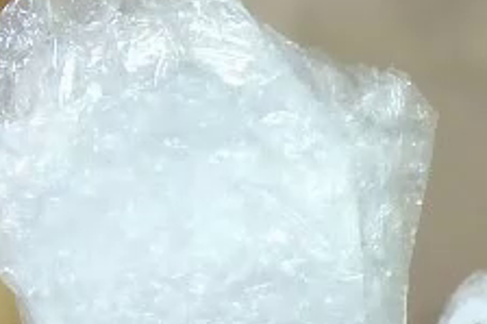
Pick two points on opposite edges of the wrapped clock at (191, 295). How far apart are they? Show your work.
Real size: about 5.7 cm
Edges: (14, 295), (405, 295)
Size in the image = 405 - 14 = 391 px
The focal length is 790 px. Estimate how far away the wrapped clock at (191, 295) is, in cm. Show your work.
Depth = focal length * real size / size in the image = 790 * 5.7 / 391 = 11.5 cm
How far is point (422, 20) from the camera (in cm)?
45.5
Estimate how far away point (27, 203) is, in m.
0.104
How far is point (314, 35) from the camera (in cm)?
47.0
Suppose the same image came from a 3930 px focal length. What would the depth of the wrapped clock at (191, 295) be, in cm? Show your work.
Depth = focal length * real size / size in the image = 3930 * 5.7 / 391 = 57.3 cm
